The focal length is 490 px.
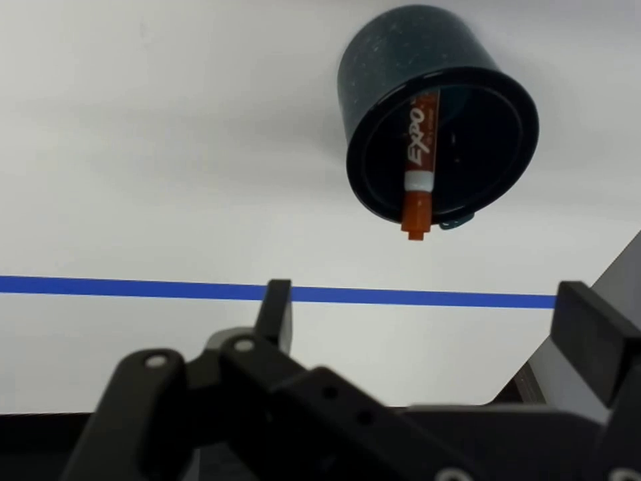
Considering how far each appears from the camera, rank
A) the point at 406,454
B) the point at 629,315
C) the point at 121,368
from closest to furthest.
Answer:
the point at 406,454
the point at 121,368
the point at 629,315

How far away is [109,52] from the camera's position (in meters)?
0.298

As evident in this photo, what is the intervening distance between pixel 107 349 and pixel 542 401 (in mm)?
1483

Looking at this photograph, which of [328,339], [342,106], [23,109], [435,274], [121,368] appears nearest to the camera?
[121,368]

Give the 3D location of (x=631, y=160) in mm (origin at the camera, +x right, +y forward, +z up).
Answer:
(254, 398, 65)

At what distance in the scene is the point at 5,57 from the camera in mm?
295

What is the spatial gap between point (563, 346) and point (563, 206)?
0.316 m

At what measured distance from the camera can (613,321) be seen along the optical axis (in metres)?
0.126

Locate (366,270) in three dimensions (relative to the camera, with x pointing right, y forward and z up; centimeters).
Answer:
(4.4, 46.9, -2.9)

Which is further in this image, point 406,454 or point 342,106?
point 342,106

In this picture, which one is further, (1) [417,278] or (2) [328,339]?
(2) [328,339]

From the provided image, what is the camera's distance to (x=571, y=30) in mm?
313

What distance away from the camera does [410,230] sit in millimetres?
283

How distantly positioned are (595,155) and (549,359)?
1.347 metres

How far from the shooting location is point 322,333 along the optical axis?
0.537 meters

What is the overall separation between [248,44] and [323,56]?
4.8 centimetres

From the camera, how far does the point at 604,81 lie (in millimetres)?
342

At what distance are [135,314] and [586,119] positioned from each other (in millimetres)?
432

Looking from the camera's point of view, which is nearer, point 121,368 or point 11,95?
point 121,368

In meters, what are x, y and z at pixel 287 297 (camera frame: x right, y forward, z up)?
(-0.010, 0.144, -0.017)

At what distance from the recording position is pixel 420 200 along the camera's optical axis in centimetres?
28.1

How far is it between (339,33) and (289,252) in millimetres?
200

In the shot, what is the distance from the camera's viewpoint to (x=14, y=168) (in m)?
0.351
